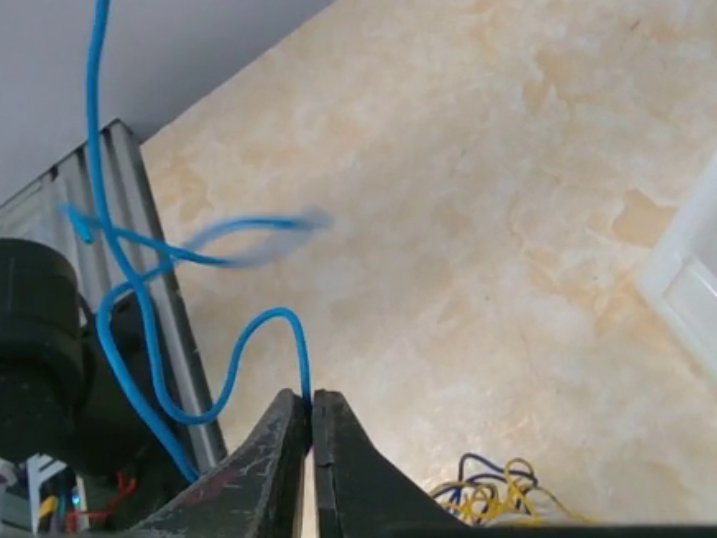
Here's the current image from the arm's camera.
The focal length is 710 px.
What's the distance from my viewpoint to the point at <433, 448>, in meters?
0.330 meters
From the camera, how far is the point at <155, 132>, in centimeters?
63.5 centimeters
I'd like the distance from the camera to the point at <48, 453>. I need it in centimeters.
35.1 centimeters
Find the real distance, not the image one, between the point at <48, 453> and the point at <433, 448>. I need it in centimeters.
19.4 centimeters
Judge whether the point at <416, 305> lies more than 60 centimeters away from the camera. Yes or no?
No
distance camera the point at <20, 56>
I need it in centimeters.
54.9 centimeters
